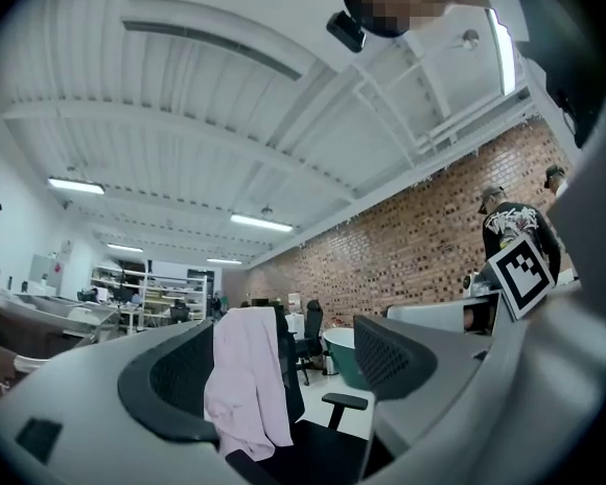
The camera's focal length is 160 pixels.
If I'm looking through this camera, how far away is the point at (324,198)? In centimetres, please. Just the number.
292.7
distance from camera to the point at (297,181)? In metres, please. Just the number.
2.401
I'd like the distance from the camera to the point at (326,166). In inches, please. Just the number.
85.7
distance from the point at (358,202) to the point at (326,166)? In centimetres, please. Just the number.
89.7
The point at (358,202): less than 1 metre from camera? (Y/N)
N
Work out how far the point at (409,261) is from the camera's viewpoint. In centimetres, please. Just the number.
191.8
